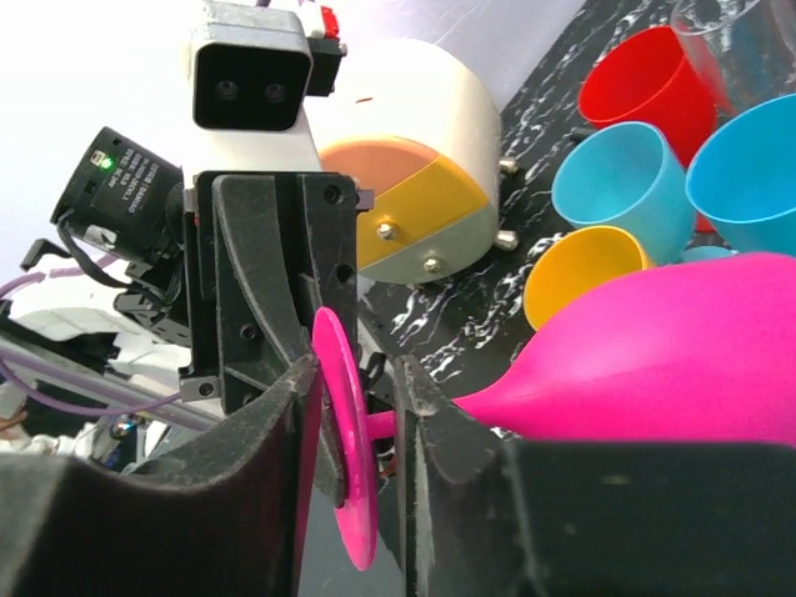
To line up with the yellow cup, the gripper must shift right.
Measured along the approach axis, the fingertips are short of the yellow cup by 18 cm.
